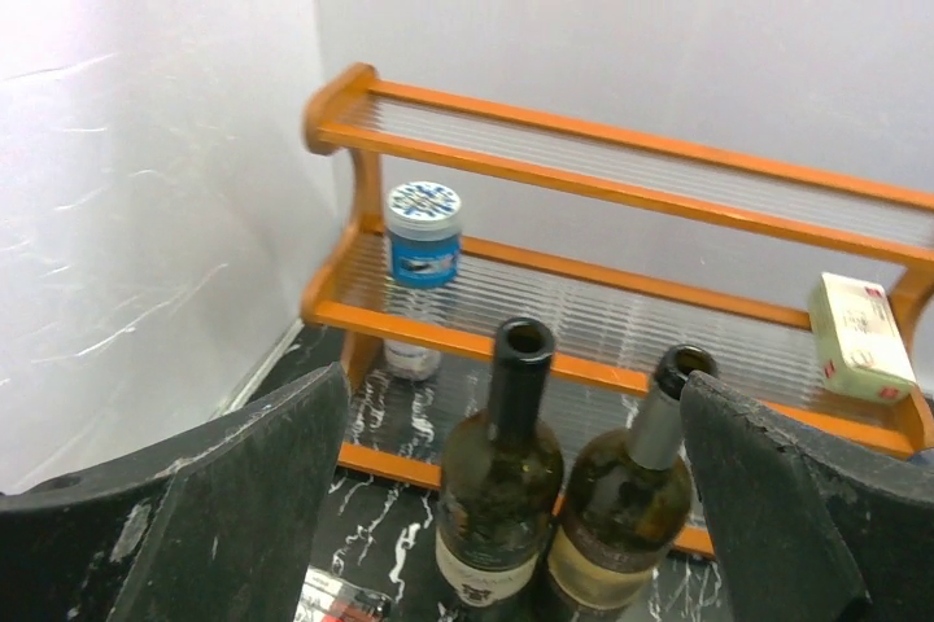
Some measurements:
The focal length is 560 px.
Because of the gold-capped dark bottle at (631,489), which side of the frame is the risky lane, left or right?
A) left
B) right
B)
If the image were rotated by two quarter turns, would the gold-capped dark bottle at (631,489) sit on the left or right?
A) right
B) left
B)
